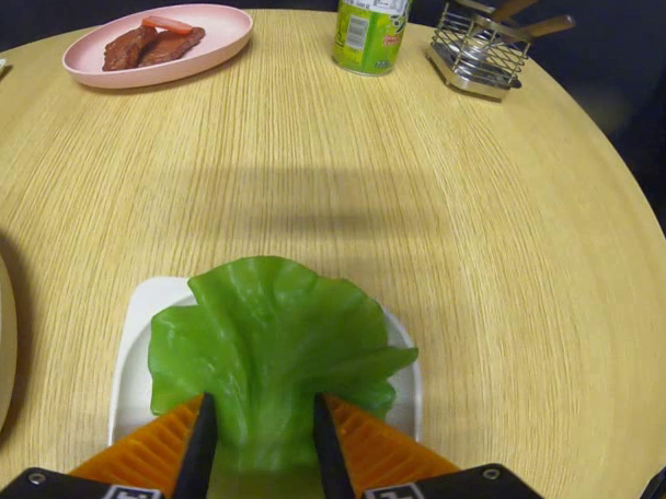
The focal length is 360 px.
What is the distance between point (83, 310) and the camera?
15.8 cm

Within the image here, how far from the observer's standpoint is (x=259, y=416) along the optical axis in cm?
12.5

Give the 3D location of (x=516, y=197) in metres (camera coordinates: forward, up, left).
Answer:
(0.252, 0.046, -0.144)

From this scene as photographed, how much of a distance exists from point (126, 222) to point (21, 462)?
0.594 feet

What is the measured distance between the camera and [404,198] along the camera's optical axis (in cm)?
23.1

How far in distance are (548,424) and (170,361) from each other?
0.702 ft

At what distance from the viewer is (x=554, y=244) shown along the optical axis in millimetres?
234

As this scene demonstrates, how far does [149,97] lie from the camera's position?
0.845 feet

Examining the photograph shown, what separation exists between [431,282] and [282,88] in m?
0.220

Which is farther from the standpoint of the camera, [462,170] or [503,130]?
[503,130]

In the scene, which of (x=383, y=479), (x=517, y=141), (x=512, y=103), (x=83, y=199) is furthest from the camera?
(x=512, y=103)

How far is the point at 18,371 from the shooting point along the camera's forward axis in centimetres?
12.9

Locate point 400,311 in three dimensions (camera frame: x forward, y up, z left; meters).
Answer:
(0.188, -0.037, -0.037)

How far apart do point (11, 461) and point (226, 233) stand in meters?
0.205

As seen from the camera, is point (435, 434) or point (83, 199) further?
point (83, 199)

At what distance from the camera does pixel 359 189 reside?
229mm

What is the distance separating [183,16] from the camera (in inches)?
13.11

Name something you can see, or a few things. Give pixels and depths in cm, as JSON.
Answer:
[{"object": "white tray", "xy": [130, 363], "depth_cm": 14.2}, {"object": "leafy greens", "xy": [267, 343], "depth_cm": 14.2}, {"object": "wooden table", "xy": [487, 232], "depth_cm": 22.7}]
